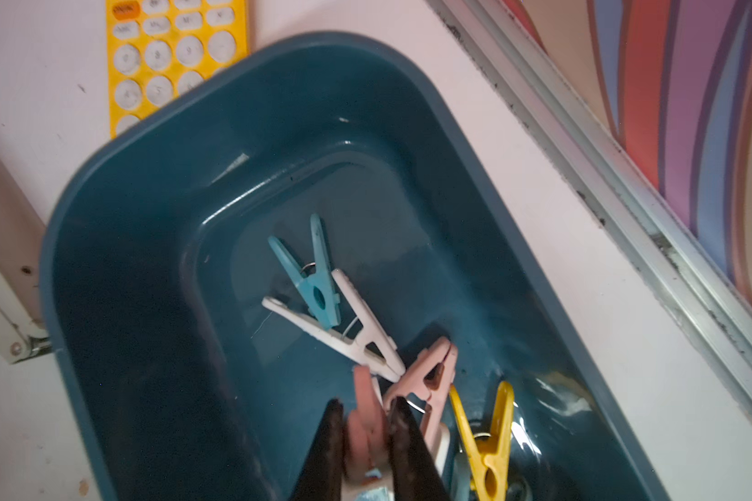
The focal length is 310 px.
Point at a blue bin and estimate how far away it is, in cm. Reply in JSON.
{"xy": [323, 130], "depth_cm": 16.4}
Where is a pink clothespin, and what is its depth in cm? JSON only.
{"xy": [439, 357], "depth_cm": 14.9}
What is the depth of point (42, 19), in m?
0.209
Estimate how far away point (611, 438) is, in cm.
9.7
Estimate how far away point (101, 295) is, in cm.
13.1
